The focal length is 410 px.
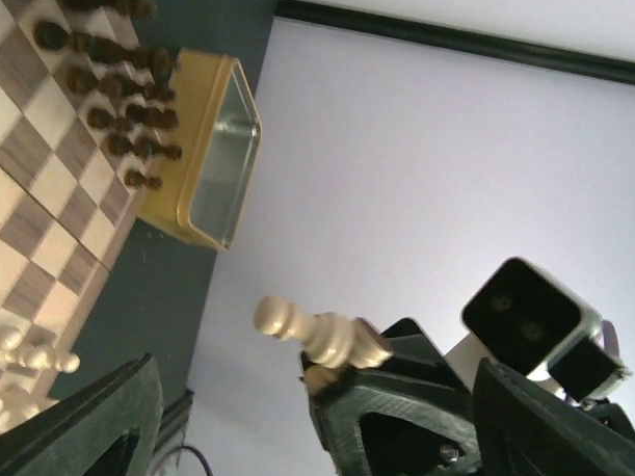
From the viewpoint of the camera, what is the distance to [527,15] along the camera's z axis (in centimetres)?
66.2

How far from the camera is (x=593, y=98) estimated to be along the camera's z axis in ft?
2.40

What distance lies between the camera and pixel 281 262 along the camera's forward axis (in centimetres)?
73.4

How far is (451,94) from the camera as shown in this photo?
751 mm

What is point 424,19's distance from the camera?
2.403 ft

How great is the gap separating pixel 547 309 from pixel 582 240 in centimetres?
64.9

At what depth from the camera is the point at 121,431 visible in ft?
0.26

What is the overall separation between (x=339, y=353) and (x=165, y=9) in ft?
1.24

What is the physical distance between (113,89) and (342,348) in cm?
21.5

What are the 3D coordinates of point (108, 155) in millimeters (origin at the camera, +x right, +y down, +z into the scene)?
(-150, -59, 289)

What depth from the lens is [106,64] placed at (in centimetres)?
25.7

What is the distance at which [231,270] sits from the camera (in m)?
0.73

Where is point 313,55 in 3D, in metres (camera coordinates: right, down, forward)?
(-0.008, -0.345, 0.771)

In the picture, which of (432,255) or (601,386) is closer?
(601,386)

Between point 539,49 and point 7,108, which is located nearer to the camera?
point 7,108

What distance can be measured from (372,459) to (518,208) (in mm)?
669

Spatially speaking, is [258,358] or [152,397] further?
[258,358]

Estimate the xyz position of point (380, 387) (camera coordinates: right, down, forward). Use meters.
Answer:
(0.019, 0.046, 0.125)

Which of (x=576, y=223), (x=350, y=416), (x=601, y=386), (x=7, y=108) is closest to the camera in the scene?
(x=350, y=416)

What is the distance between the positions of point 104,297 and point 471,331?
0.32 metres

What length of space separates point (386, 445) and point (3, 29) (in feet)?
0.83

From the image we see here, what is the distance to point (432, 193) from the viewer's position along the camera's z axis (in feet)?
2.41

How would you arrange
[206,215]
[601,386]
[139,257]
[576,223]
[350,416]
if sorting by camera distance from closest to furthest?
[350,416] < [601,386] < [139,257] < [206,215] < [576,223]
